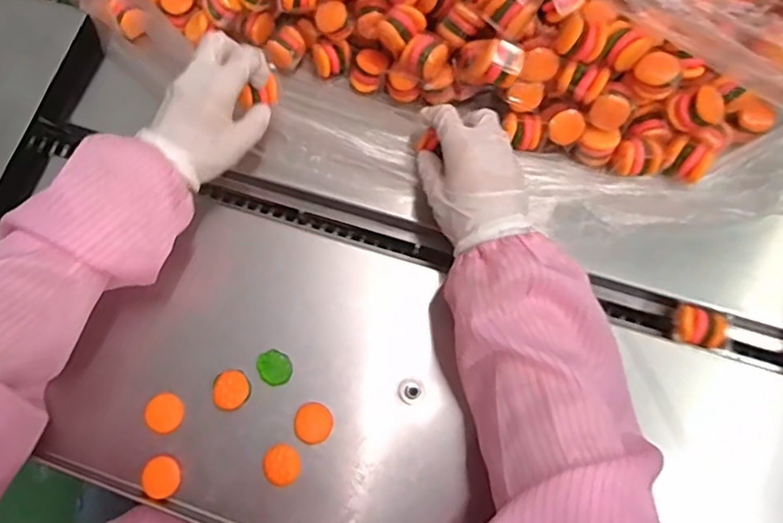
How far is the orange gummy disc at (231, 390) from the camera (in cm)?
42.3
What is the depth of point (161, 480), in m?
0.403
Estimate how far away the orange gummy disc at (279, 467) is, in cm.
40.8
